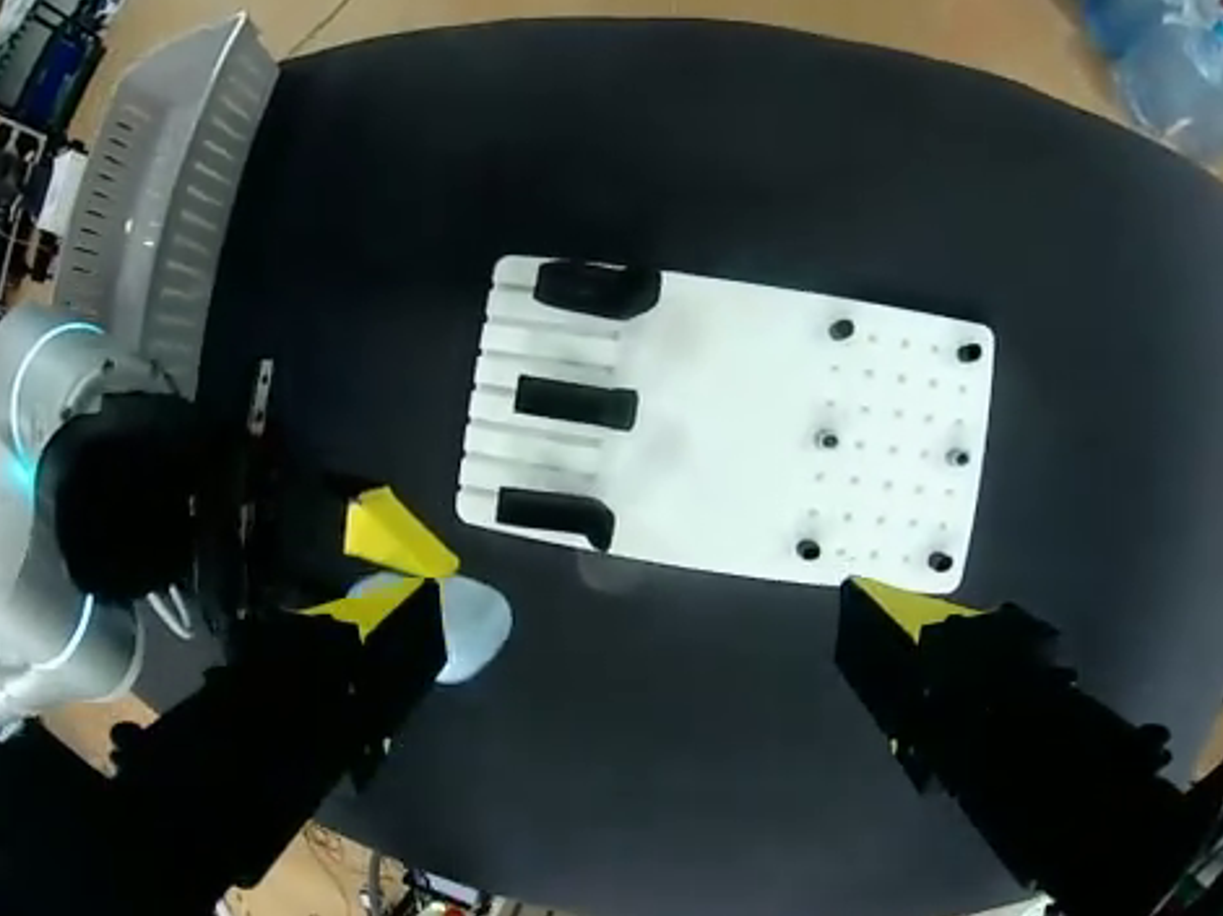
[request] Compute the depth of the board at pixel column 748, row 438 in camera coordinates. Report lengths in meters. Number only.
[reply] 0.288
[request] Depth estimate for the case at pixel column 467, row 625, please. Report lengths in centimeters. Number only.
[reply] 15.0
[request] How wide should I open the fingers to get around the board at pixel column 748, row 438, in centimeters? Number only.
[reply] 15.6
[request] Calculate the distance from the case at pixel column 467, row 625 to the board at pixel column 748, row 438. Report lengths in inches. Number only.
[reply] 7.1
